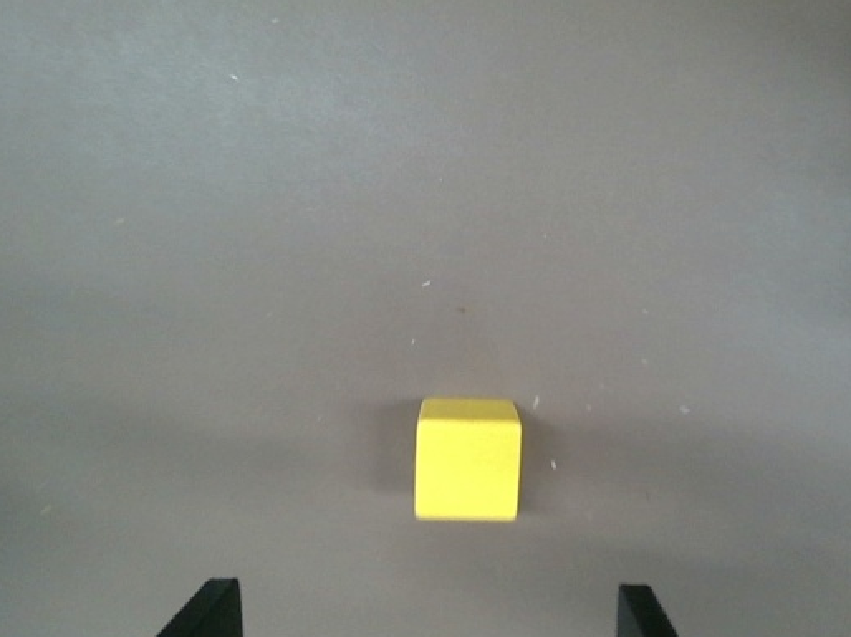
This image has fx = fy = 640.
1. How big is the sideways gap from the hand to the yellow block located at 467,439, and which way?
0.3 inches to the right
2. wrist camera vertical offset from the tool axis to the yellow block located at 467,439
0.4 inches up
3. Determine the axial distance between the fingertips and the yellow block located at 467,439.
5.5 inches
